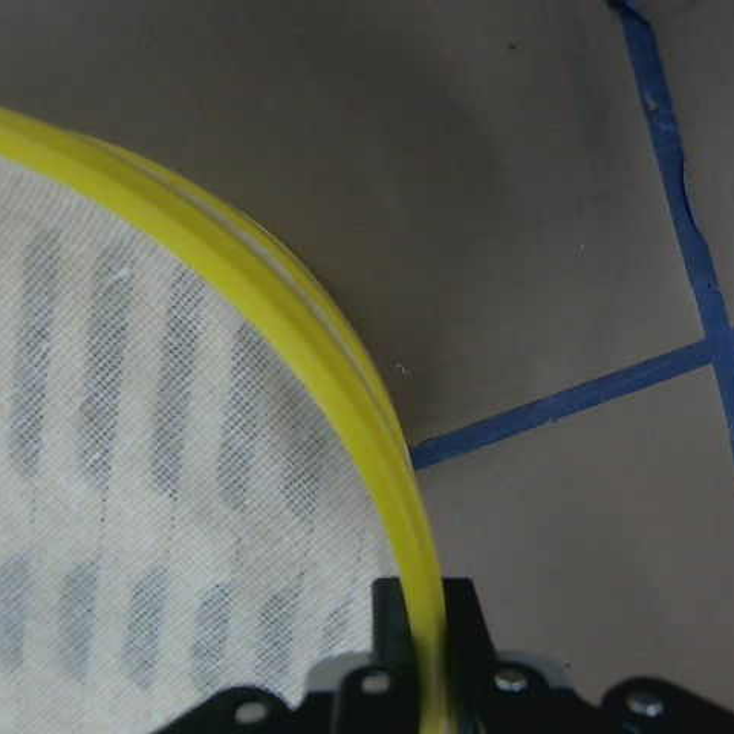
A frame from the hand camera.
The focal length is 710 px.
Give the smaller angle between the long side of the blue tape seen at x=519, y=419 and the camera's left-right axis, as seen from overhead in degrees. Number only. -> 20
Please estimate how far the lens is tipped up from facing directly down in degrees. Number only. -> 13
